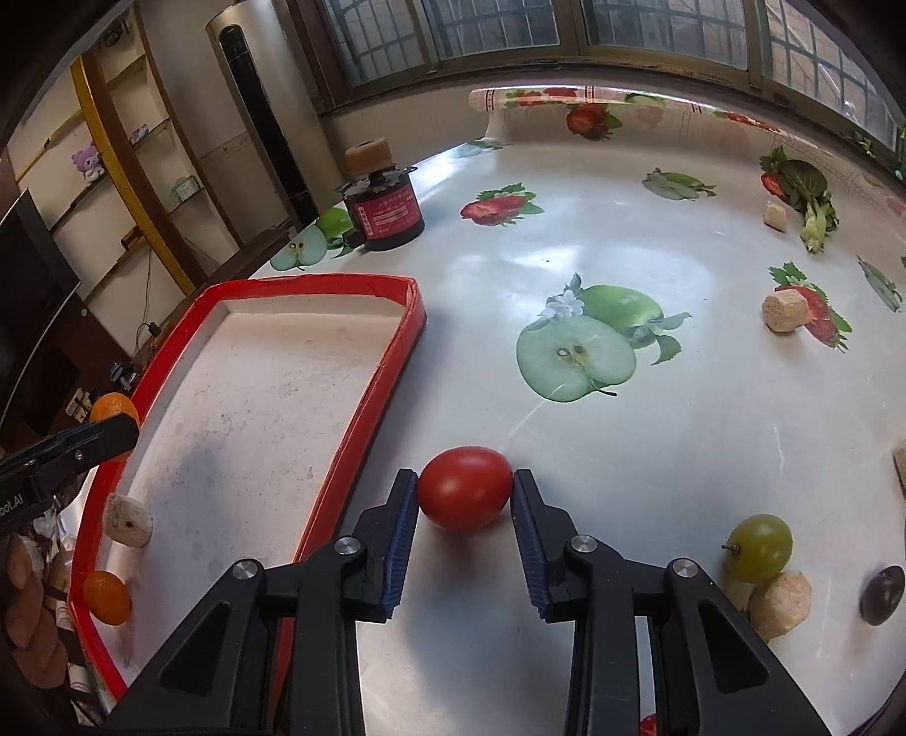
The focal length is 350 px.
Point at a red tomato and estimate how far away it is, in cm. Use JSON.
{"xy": [467, 484], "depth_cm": 10.7}
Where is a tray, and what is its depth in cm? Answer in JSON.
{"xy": [262, 399], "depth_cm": 18.2}
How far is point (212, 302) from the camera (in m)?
0.232
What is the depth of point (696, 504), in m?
0.108
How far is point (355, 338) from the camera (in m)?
0.198
